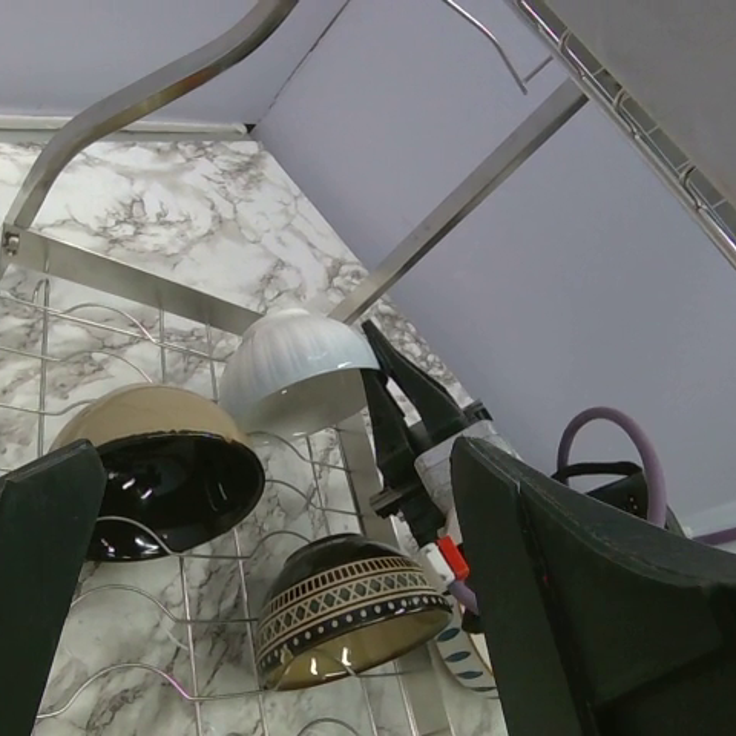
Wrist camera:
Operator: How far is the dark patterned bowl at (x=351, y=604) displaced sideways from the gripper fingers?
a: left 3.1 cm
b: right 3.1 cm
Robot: b
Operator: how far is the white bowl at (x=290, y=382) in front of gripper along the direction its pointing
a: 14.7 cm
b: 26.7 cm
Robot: a
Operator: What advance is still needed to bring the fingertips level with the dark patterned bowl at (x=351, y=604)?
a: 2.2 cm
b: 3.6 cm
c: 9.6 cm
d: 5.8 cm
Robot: a
